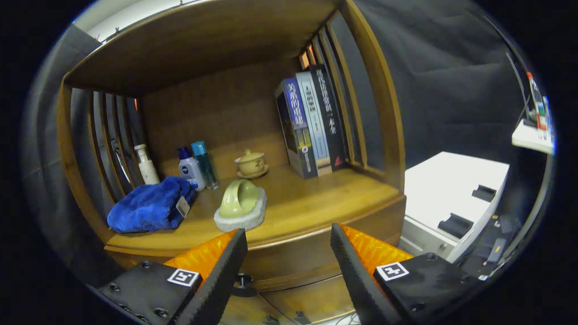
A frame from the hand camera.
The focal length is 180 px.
- Tell me the distance from the camera to the blue folded cloth. Use a full sentence.
- In camera coordinates, the blue folded cloth has a depth of 249 mm.
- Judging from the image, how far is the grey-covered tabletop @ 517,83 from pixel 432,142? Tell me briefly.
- I can't spot any grey-covered tabletop.
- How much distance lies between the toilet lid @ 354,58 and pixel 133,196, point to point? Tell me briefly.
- I can't find the toilet lid in this picture.
